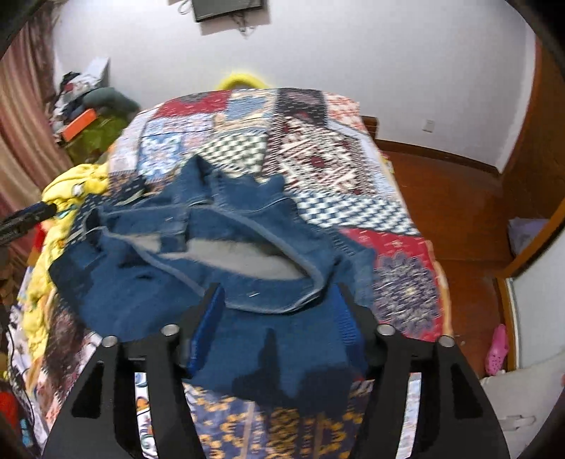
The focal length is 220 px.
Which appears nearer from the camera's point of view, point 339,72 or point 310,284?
point 310,284

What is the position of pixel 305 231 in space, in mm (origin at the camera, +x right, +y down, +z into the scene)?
(39, -3, 279)

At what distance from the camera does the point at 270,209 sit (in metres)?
0.281

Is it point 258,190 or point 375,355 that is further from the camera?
point 258,190

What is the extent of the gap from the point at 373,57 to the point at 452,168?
3.194ft

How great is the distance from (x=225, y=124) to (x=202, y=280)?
1.421 ft

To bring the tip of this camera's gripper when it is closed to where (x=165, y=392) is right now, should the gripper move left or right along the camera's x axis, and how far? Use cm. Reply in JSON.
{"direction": "left", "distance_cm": 3.2}

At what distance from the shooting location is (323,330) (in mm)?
184

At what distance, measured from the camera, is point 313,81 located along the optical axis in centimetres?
105.2

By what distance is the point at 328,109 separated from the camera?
52.7cm

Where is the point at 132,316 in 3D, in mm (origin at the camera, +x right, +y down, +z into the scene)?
(-176, 102, 214)

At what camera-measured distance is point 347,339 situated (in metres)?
0.082

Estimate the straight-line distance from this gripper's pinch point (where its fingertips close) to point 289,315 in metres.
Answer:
0.089

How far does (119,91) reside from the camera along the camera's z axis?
43.21 inches

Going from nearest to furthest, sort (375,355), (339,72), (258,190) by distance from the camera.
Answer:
(375,355), (258,190), (339,72)

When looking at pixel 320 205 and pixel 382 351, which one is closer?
pixel 382 351

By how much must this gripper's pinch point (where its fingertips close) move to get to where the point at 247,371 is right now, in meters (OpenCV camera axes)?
(-0.027, 0.092, 0.043)

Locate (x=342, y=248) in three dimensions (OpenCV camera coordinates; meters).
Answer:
(0.082, 0.018, 0.257)

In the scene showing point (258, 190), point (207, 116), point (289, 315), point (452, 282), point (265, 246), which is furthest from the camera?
point (452, 282)

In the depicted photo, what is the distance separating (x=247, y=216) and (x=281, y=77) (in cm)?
120.4

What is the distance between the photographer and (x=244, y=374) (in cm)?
17.1

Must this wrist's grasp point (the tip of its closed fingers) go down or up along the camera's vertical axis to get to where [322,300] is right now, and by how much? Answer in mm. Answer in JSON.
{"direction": "down", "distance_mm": 30}

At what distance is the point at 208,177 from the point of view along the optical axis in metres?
0.323

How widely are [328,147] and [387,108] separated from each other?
105.5 cm

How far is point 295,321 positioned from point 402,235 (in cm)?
21.7

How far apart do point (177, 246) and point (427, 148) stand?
167.1 cm

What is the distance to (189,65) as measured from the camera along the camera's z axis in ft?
3.291
